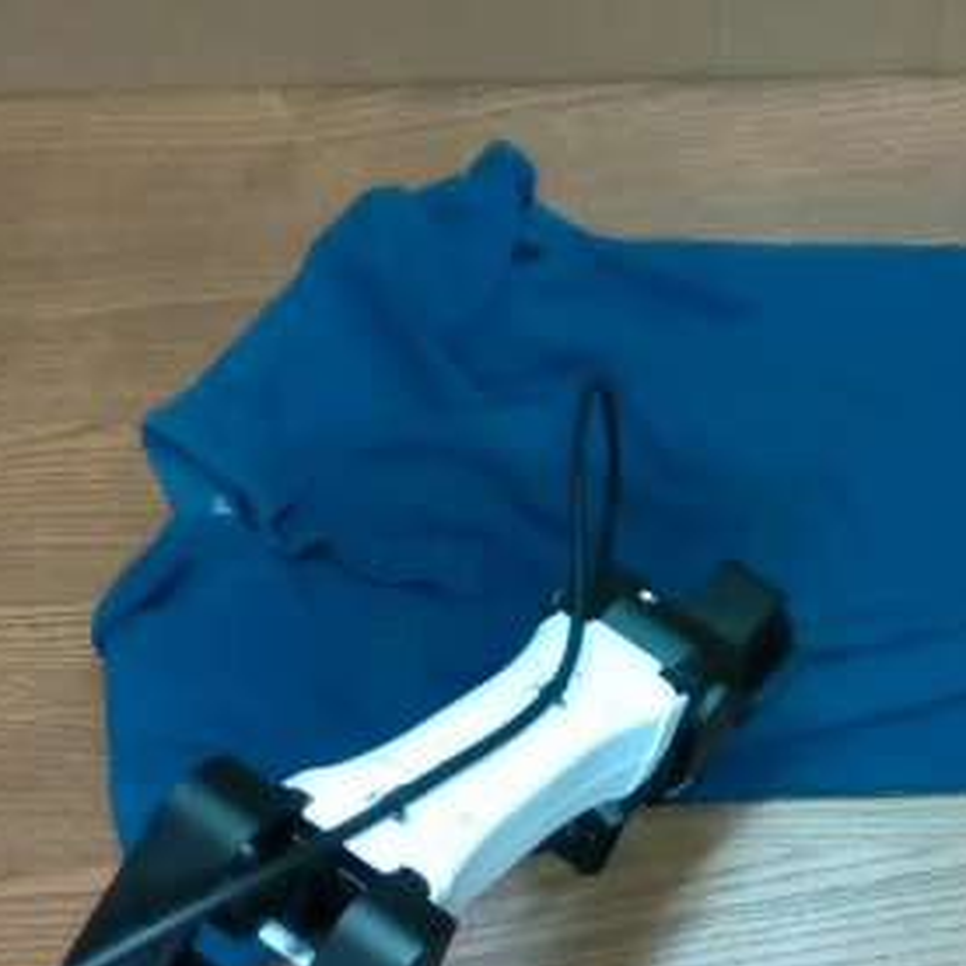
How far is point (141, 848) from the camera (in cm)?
46.2
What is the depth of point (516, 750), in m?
0.54
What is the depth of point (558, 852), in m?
0.79
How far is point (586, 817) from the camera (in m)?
0.74
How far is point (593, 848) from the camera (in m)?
0.80
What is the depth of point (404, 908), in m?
0.46
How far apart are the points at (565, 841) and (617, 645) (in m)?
0.20
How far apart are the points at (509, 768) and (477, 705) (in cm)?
3.2
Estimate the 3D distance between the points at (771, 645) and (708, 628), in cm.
10.5
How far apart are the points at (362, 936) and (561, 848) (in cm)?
34.1
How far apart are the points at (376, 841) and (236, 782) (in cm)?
4.4
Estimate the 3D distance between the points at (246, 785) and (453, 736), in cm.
8.0
